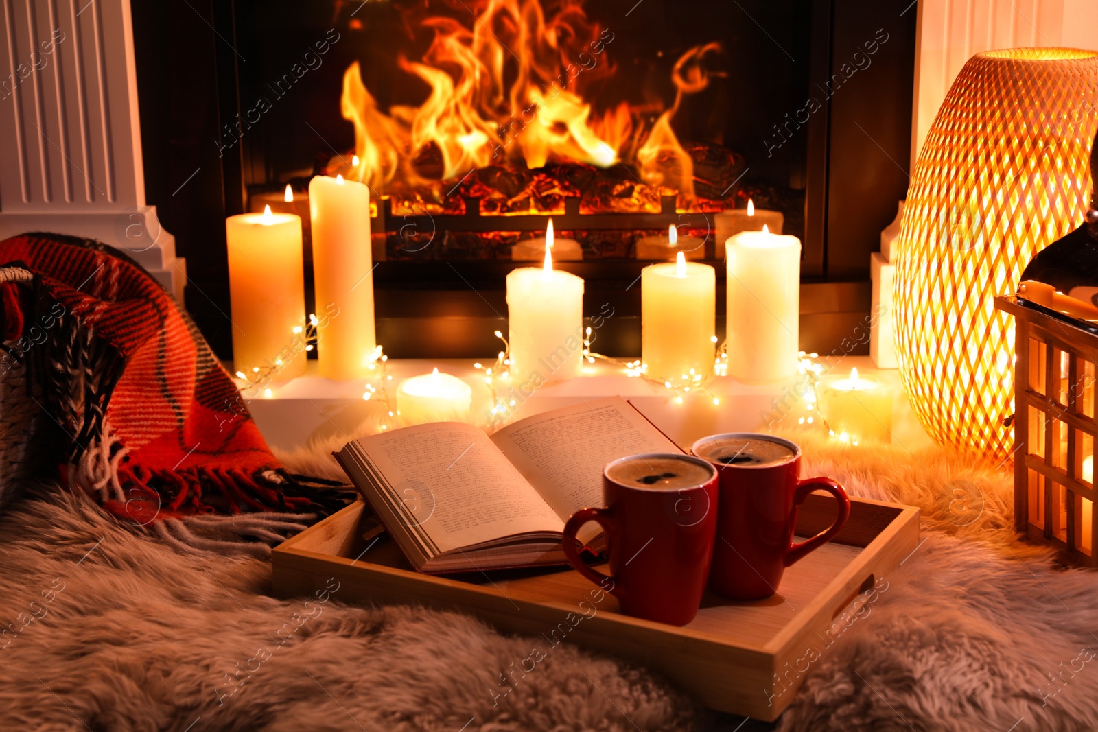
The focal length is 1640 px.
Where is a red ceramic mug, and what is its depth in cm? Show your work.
Location: (655, 534)
Edges: (646, 618), (659, 453)
Size in the image = √((659 - 646)² + (618 - 453)²) = 166 px
Physical size ≈ 10.9 cm
Depth = focal length × physical size / size in the image = 1640 × 10.9 / 166 = 107.7 cm
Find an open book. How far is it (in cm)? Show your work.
Location: (494, 482)
Edges: (372, 505), (679, 449)
Size in the image = √((679 - 372)² + (505 - 449)²) = 312 px
Physical size ≈ 22.7 cm
Depth = focal length × physical size / size in the image = 1640 × 22.7 / 312 = 119.3 cm
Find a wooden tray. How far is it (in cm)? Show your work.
Location: (690, 653)
Edges: (277, 583), (870, 609)
Size in the image = √((870 - 277)² + (609 - 583)²) = 594 px
Physical size ≈ 40.3 cm
Depth = focal length × physical size / size in the image = 1640 × 40.3 / 594 = 111.3 cm
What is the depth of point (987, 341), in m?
1.413
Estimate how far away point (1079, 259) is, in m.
1.210
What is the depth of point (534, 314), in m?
1.684
